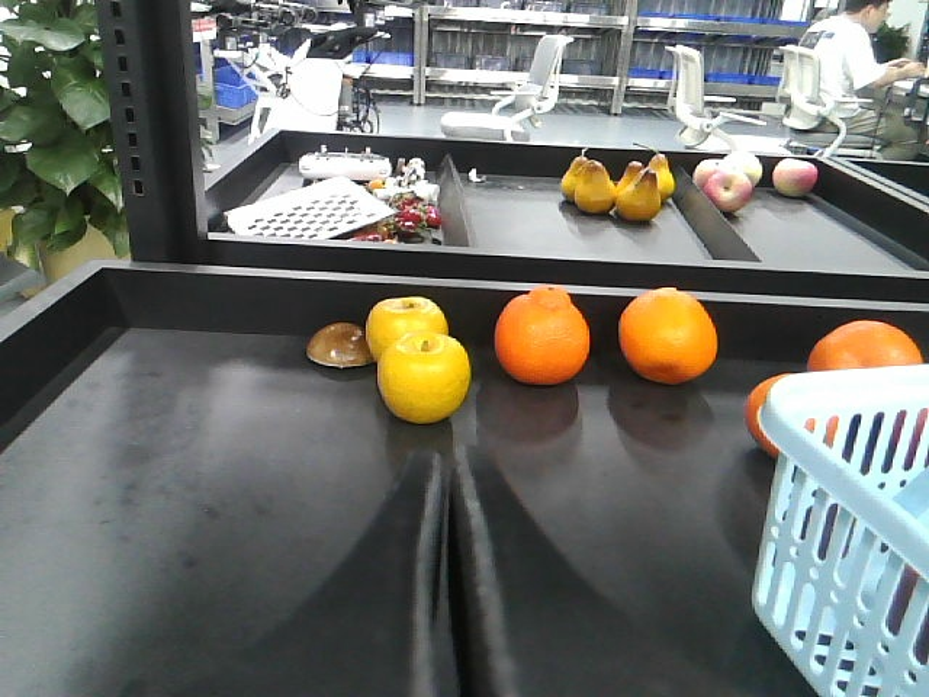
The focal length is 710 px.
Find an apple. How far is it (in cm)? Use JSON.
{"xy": [794, 174], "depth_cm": 143.2}
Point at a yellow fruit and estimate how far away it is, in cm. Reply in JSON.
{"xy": [424, 369], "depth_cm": 62.0}
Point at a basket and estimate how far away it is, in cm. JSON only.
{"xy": [839, 594], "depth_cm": 37.3}
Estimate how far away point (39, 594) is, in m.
0.442
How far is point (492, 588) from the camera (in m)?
0.076
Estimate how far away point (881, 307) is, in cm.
78.0
